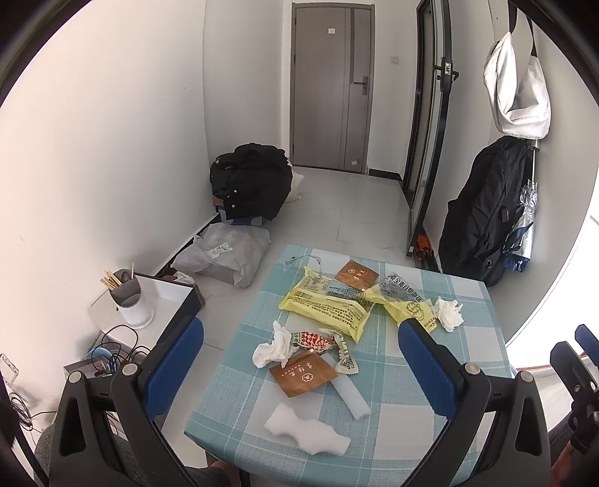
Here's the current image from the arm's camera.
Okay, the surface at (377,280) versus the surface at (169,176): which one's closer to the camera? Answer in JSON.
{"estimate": "surface at (377,280)"}

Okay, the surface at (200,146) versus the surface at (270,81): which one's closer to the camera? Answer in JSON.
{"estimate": "surface at (200,146)"}

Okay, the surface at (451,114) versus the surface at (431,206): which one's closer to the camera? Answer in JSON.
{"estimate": "surface at (451,114)"}

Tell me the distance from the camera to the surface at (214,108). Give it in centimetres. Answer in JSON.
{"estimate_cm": 105.6}

